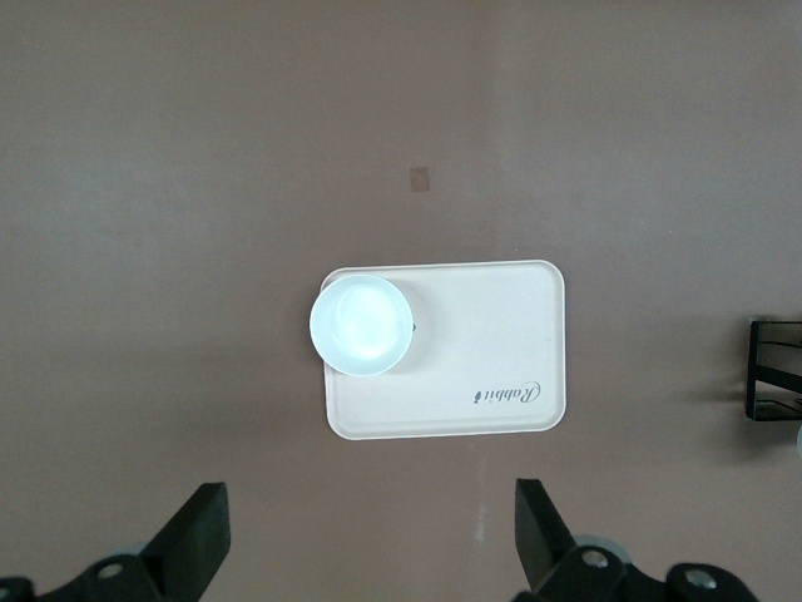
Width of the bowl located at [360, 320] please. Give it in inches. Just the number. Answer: 4.8
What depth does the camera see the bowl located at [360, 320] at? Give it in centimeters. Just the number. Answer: 59.6
